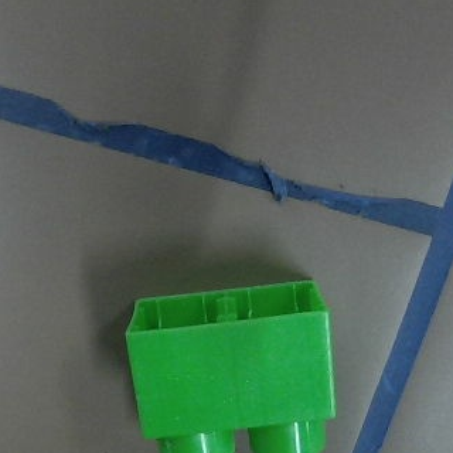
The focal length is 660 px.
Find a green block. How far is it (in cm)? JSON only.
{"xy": [225, 361], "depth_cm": 20.0}
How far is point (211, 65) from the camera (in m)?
0.207
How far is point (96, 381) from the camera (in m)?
0.238
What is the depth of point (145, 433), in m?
0.208
